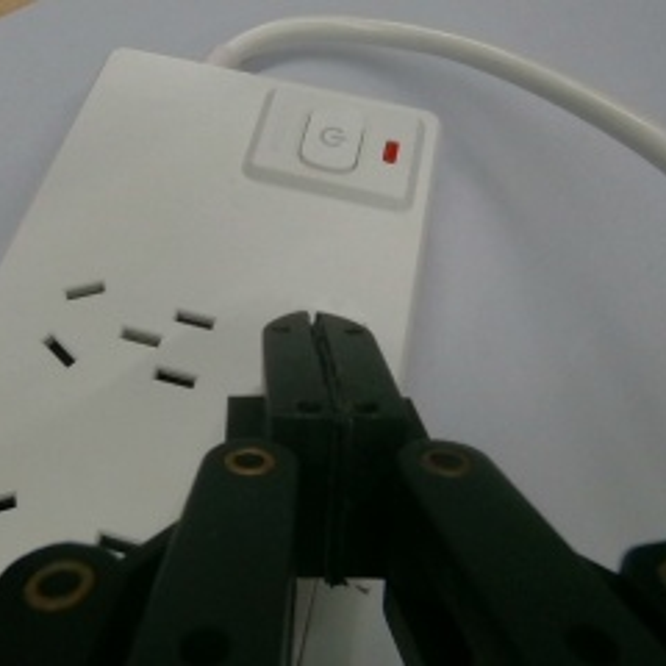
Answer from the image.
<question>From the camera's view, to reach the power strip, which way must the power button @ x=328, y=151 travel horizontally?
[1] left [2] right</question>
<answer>1</answer>
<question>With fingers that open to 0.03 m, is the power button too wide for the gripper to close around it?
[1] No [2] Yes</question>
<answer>1</answer>
